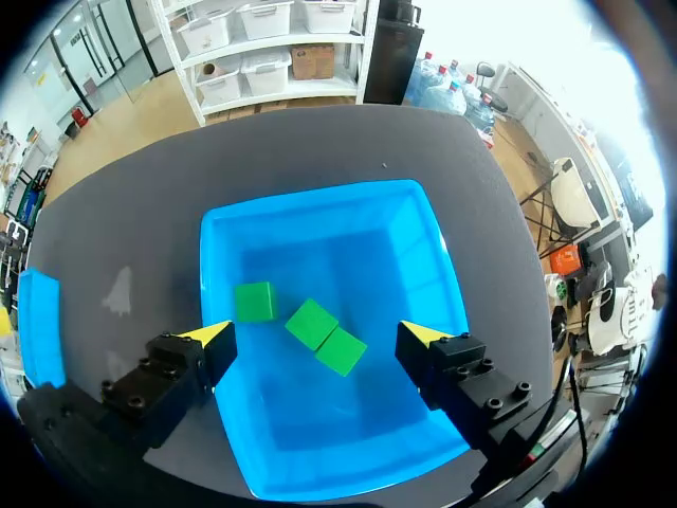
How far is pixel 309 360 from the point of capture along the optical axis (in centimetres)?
17.7

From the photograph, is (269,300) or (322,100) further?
(322,100)

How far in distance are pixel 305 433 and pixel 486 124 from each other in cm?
150.2

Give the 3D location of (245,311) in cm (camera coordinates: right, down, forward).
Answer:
(-6.5, 5.3, 17.0)

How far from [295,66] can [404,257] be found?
1.464m

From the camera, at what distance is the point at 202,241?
0.139 metres

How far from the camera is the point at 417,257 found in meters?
0.173

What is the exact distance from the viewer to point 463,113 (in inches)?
36.48

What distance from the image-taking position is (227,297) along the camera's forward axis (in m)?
0.159

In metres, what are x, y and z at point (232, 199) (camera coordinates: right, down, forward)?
(-0.104, -0.053, 0.232)

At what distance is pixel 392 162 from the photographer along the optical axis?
0.834 feet

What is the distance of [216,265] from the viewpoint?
0.145m

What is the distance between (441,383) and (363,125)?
0.306 metres

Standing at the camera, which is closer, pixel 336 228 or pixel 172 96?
pixel 336 228

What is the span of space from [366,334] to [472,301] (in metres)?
0.124

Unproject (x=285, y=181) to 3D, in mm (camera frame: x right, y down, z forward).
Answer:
(-45, -73, 240)

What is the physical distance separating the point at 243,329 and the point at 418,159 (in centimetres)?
28.0

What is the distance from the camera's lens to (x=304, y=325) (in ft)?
0.511

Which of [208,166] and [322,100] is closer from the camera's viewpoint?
[208,166]

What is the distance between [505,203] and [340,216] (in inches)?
10.34

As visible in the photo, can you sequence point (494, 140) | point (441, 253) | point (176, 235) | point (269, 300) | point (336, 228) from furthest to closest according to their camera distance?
point (494, 140) > point (176, 235) > point (336, 228) > point (269, 300) > point (441, 253)

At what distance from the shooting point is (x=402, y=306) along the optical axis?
0.192 metres

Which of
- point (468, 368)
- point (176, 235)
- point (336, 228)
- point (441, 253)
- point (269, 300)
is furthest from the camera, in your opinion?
point (176, 235)
